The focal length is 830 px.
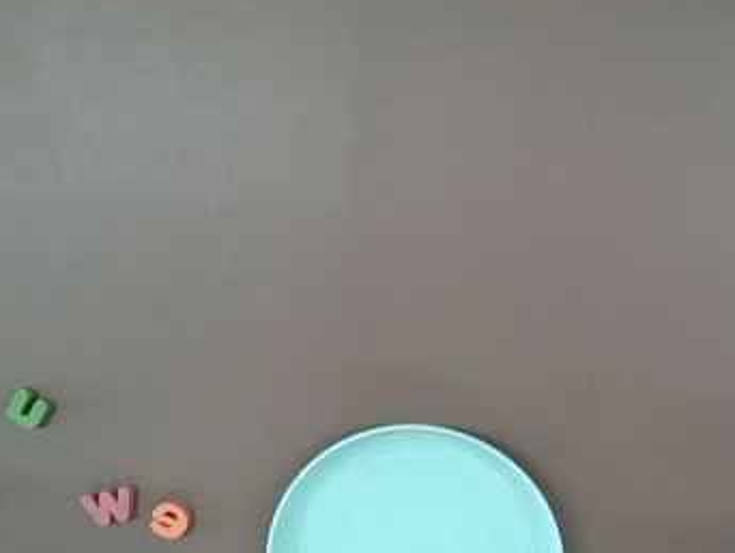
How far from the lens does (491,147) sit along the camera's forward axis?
1.759 feet

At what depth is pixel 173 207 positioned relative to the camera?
1.892ft

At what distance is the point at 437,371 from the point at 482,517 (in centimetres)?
10.3

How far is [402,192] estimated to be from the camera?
1.797 ft

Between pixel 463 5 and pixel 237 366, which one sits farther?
pixel 237 366

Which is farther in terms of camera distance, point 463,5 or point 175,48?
point 175,48

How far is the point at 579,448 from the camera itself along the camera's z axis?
0.534 metres

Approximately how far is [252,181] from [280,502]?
0.689 ft

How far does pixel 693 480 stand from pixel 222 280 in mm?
341

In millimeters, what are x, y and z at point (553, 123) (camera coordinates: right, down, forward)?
(118, -97, 528)

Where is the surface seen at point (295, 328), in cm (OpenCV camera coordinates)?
(-4.7, 3.5, 56.5)

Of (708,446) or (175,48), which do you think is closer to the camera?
(708,446)

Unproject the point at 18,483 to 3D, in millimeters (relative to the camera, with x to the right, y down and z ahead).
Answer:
(-243, 146, 609)

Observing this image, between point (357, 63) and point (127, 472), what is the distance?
31.8 cm

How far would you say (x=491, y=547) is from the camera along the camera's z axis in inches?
21.35

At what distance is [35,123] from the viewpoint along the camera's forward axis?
59.1 cm

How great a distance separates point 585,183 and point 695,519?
23.5 cm

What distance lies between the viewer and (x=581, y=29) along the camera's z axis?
522mm

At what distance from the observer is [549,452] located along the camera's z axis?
0.538 meters

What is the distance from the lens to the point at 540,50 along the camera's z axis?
52.7 cm

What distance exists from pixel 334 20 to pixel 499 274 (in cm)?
19.1
